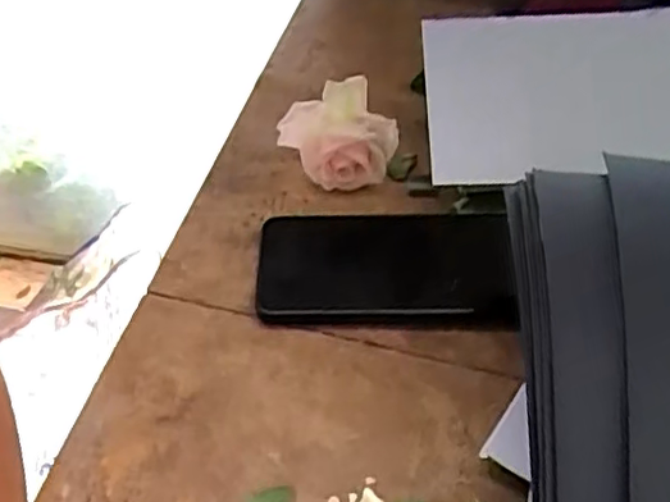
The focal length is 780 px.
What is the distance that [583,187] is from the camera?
39.0cm

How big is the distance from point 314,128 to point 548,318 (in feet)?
0.749

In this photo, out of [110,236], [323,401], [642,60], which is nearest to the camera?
[323,401]

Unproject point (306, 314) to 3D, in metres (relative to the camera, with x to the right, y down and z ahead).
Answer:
(-0.016, 0.035, 0.435)

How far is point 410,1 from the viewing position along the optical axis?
0.592 m

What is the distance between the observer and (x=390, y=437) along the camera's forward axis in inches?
15.36

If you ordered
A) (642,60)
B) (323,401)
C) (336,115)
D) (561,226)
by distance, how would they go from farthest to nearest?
(642,60), (336,115), (323,401), (561,226)

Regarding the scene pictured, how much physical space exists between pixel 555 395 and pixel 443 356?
0.112 metres

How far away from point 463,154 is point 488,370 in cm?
22.4

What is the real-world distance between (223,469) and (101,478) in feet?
0.194

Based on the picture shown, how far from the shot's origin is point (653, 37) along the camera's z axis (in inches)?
20.77

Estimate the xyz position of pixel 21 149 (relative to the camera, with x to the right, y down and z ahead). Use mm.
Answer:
(-573, -186, 1422)

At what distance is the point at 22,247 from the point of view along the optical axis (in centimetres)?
160.7

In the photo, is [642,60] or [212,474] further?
[642,60]

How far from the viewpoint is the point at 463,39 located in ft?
1.620

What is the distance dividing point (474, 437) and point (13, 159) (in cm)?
128.0

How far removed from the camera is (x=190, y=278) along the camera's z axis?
1.509 ft

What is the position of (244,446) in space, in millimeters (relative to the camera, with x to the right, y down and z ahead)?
(-45, 97, 390)

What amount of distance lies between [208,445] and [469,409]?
0.133m

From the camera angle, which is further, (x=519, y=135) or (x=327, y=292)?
(x=519, y=135)

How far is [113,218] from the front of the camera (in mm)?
1431

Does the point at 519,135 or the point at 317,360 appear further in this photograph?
the point at 519,135

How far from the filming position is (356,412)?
1.316ft
